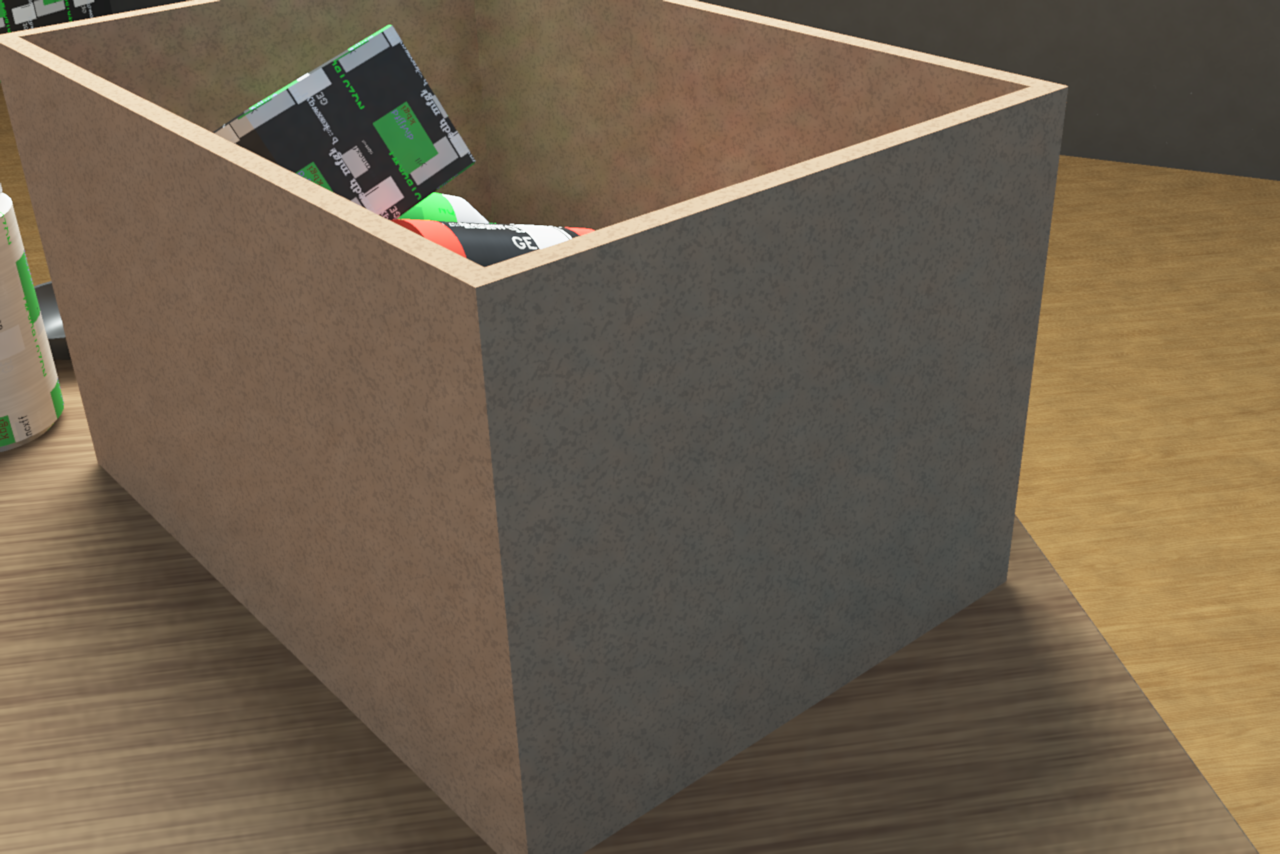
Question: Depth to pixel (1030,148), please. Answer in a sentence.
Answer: The depth of pixel (1030,148) is 0.505 m.

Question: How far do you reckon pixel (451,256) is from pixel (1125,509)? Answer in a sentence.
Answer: The actual distance between pixel (451,256) and pixel (1125,509) is close to 1.902 m.

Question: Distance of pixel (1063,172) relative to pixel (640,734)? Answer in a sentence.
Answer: A string stretched from pixel (640,734) to pixel (1063,172) would measure 3.193 m.

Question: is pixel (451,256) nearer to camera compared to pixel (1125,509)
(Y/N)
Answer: Y.

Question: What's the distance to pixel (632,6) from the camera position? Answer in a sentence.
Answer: From where the picture was taken, pixel (632,6) is about 0.663 m away.

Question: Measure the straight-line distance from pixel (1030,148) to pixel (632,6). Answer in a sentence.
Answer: Measured in 3D, the distance from pixel (1030,148) to pixel (632,6) is 0.236 m.

